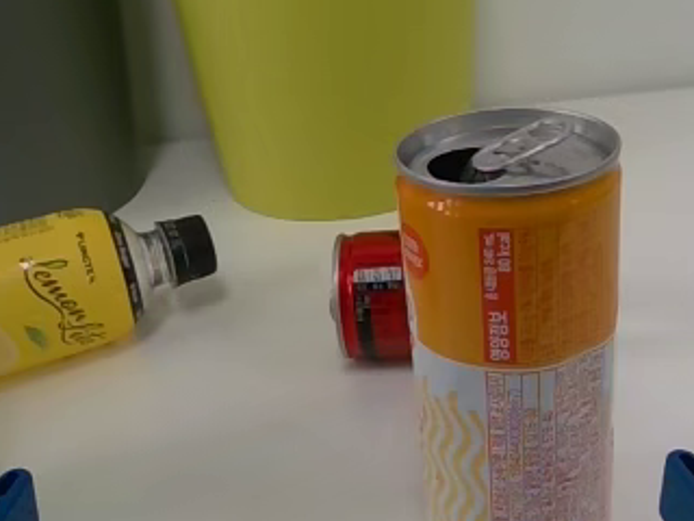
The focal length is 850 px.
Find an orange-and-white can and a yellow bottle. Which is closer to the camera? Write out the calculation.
Orange-and-white can: at (510, 252), depth: about 18.3 cm
Yellow bottle: at (18, 296), depth: about 35.6 cm
Depths: 18.3 < 35.6
Answer: orange-and-white can
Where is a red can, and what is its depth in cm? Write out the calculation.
Location: (369, 311)
Opposite edges: (361, 233), (374, 358)
Span in pixels = sqrt((374 - 361)^2 + (358 - 233)^2) = 126 px
Real span: about 5.1 cm
Distance from the camera = focal length * real span / span in pixels = 850 * 5.1 / 126 = 34.4 cm
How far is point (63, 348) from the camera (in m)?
0.37
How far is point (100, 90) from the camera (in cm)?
51.8
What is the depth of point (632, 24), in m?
0.62
